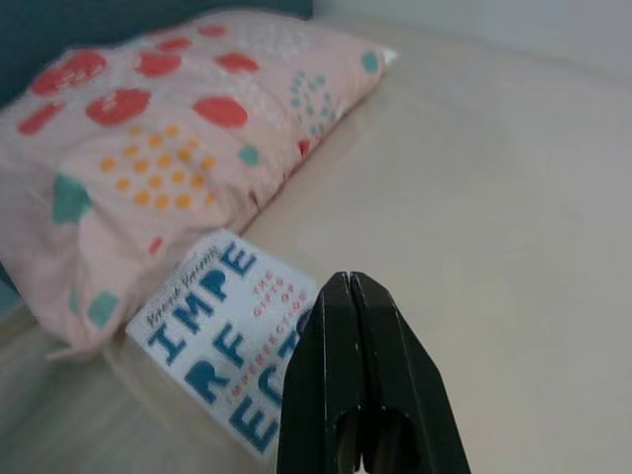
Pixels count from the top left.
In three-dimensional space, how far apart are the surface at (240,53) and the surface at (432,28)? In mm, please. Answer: 479 mm
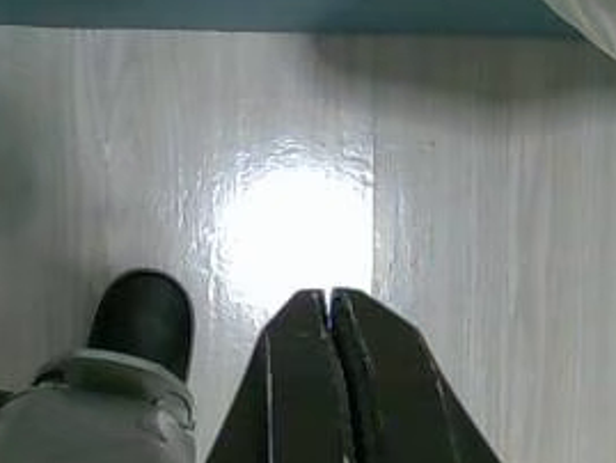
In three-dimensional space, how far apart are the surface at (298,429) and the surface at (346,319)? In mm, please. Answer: 18 mm
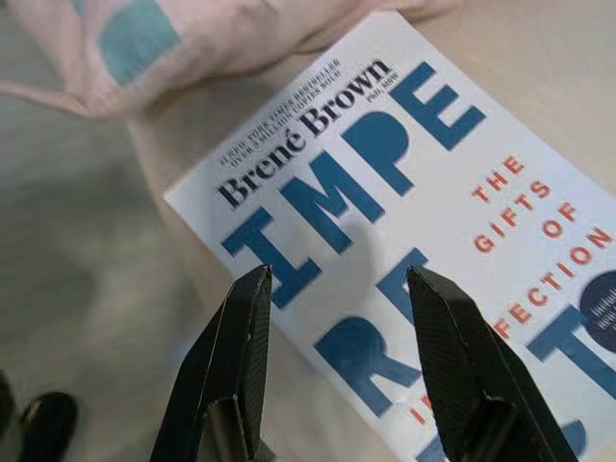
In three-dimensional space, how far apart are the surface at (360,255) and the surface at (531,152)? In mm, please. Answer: 87 mm
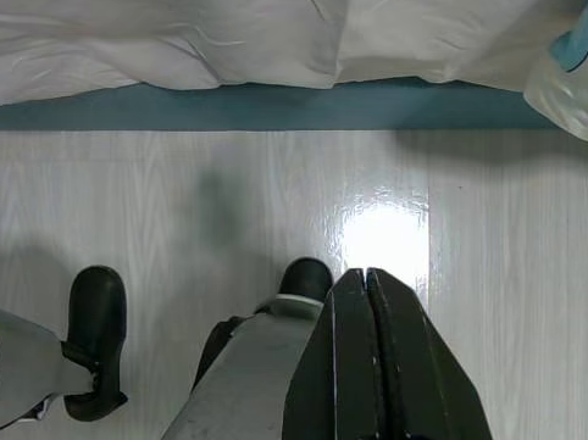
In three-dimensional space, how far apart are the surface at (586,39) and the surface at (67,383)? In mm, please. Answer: 551 mm
